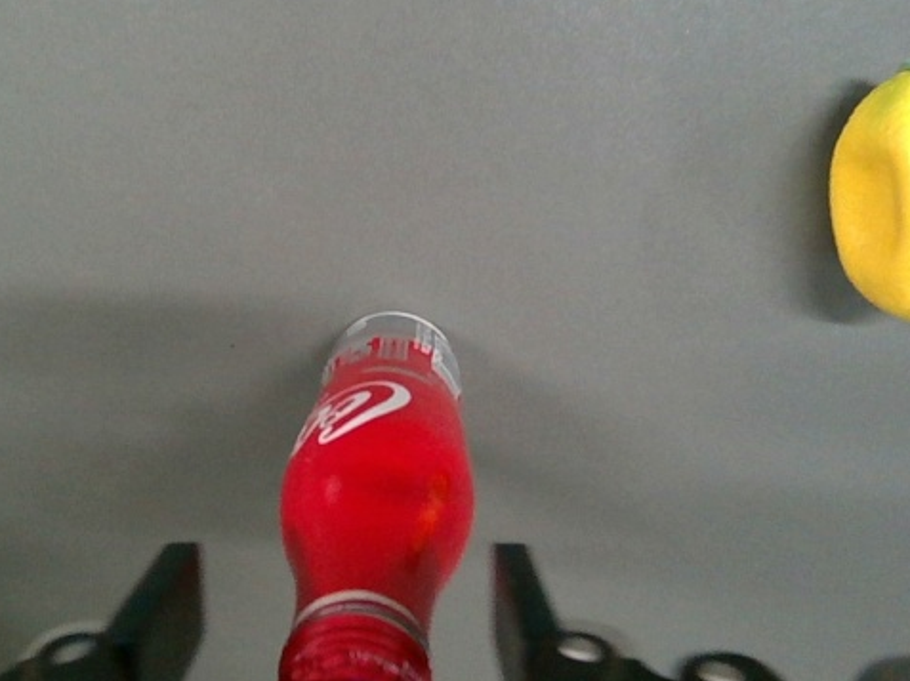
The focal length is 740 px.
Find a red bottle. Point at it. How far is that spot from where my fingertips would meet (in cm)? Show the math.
Where the fingertips would meet: at (336, 575), depth ≈ 15.5 cm
Red bottle: at (376, 498), depth ≈ 16.8 cm
Ahead = object depth - fingertip depth = 16.8 - 15.5 = 1.3 cm
Right of the fingertips ≈ 0.8 cm
Down from the fingertips ≈ -1.3 cm
Straight-line distance = √(ahead² + right² + down²) = √(1.3² + 0.8² + (-1.3)²) = 2.0 cm
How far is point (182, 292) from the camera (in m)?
0.292
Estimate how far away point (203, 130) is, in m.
0.276
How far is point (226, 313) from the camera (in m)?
0.293
